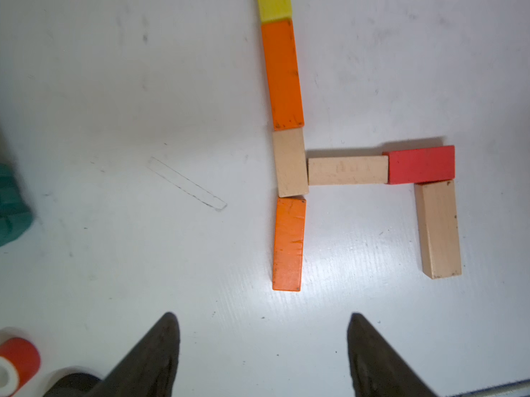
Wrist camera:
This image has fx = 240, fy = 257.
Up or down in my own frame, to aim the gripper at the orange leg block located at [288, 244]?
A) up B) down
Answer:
B)
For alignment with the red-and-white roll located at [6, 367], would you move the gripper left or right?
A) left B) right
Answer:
A)
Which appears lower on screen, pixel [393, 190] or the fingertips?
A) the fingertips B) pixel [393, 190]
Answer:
A)
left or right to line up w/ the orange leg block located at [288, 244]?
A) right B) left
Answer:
A)
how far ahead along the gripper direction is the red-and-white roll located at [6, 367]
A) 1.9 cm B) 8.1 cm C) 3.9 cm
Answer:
B)
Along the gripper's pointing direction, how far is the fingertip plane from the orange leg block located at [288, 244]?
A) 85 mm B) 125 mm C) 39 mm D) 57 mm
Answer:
B)
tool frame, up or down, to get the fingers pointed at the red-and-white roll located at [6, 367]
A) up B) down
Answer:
B)
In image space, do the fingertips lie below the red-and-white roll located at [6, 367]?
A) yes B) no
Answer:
B)
